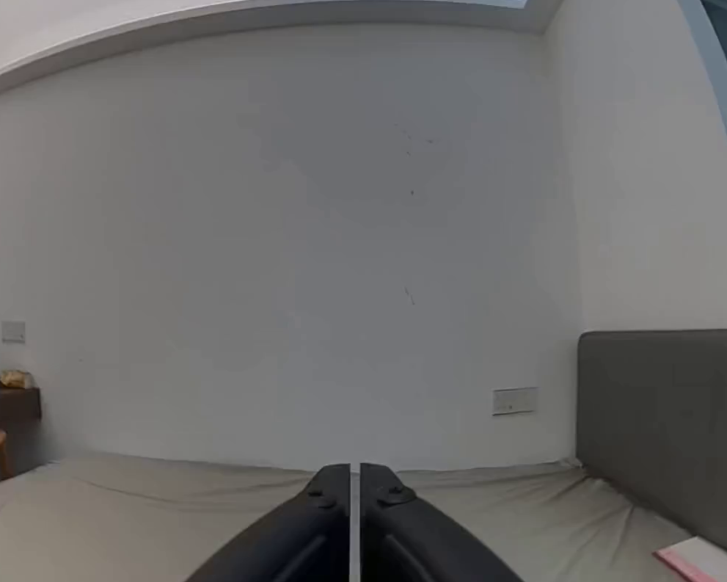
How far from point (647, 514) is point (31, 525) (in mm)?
1630

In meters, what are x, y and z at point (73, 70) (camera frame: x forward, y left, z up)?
(1.611, 1.488, 1.143)

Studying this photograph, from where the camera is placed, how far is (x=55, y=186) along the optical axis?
154.5 centimetres

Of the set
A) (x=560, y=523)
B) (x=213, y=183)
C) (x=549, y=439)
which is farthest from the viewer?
(x=213, y=183)

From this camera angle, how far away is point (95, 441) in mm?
1428

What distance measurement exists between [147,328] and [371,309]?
0.87 meters

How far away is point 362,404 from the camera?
1432 mm

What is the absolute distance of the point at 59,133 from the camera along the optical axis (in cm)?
157.3

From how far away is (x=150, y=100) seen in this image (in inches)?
61.98

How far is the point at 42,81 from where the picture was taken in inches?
63.54

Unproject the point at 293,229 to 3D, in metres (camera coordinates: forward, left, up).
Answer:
(1.504, 0.258, 0.227)

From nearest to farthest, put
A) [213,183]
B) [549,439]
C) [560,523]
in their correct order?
1. [560,523]
2. [549,439]
3. [213,183]

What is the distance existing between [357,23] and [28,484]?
2.19m

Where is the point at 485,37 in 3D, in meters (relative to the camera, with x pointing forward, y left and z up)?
(1.575, -0.542, 1.115)

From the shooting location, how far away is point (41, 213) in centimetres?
153.4

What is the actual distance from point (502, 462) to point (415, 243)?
0.87 metres

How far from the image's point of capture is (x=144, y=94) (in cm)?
157.9

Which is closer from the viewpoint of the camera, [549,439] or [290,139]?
[549,439]

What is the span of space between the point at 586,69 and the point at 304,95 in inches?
43.81

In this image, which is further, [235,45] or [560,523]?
[235,45]

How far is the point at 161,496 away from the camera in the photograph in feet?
3.56

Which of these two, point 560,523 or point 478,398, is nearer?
point 560,523

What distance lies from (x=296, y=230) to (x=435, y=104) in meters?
0.75
